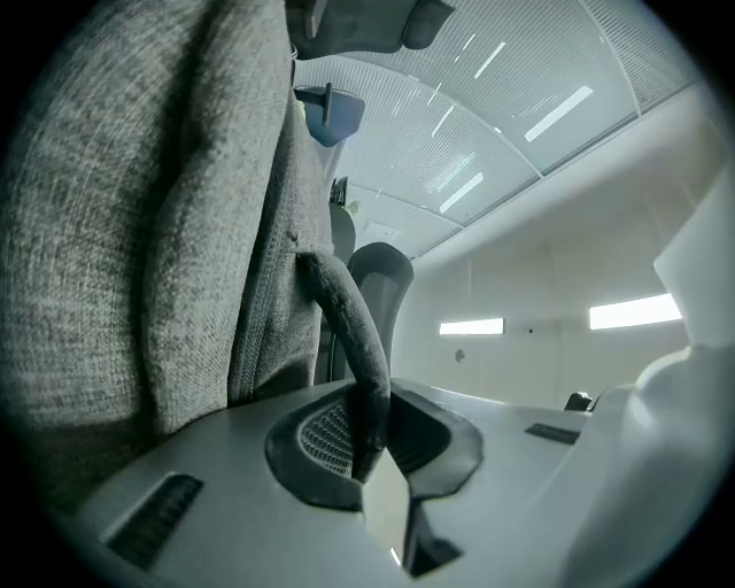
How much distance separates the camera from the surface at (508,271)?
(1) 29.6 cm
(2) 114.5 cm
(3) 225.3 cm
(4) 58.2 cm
3

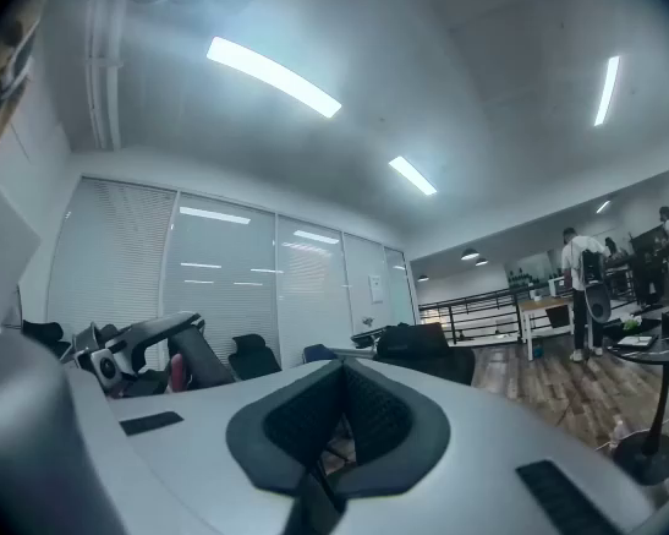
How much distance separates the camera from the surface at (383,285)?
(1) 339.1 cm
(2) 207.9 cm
1

